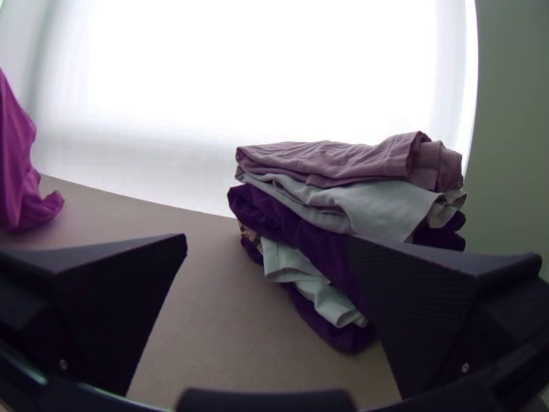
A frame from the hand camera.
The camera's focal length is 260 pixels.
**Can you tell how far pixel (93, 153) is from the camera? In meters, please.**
0.621 meters.

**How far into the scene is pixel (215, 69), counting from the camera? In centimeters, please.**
56.7 centimeters.

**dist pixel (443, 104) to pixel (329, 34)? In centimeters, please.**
38.6 centimeters.

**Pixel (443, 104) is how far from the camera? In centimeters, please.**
59.9 centimeters.

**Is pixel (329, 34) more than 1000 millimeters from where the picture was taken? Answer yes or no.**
No.

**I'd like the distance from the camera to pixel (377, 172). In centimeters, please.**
25.5 centimeters.

